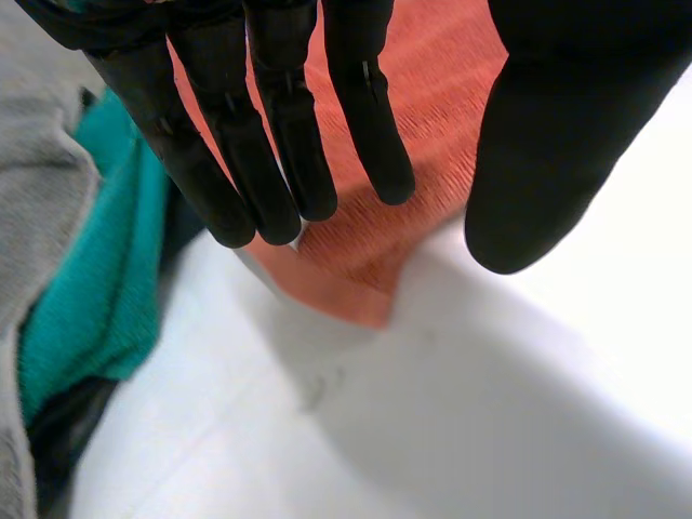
measured depth of the teal cloth located at (88, 292) (inches) ... 9
distance from the point at (257, 465) to the teal cloth located at (88, 292) (inches) ... 5
depth at the point at (258, 338) (inches) ... 8
